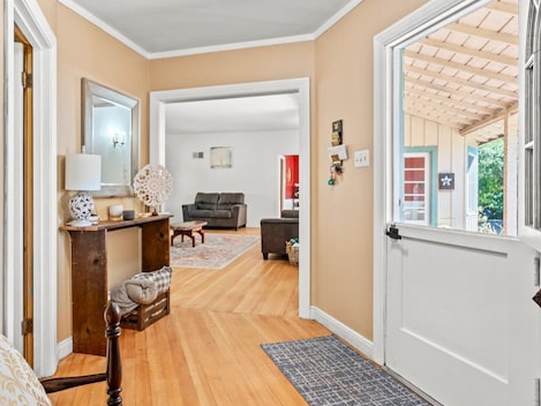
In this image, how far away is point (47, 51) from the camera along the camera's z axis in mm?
2212

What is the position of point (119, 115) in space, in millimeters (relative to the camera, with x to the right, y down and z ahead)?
(-1236, -712, 3104)

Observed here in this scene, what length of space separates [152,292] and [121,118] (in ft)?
4.72

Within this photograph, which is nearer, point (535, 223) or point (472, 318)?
point (535, 223)

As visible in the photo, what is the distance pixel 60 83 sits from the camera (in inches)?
94.3

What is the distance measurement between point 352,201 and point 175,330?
166 cm

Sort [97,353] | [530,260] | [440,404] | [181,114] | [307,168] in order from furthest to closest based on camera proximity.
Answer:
[181,114] > [307,168] > [97,353] > [440,404] > [530,260]

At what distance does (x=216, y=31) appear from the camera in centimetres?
316

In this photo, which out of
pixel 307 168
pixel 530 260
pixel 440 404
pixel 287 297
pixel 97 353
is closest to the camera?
pixel 530 260

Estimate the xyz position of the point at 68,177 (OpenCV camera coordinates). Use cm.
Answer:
(-128, -16, 238)

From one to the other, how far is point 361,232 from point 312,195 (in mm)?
740

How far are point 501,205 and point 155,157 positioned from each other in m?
2.72

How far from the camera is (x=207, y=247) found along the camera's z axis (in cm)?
704

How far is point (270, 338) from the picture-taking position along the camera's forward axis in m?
2.89

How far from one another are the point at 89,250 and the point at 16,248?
0.46 m

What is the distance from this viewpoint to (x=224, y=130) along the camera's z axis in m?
10.2

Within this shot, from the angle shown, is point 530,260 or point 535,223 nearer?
point 535,223

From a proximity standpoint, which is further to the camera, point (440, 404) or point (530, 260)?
point (440, 404)

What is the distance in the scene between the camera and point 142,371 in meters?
2.30

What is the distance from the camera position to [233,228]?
968 cm

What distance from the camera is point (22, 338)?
7.19 feet

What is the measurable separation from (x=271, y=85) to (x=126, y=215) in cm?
163

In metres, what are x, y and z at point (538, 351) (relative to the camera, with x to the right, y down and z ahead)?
(1.03, 0.58, 1.63)
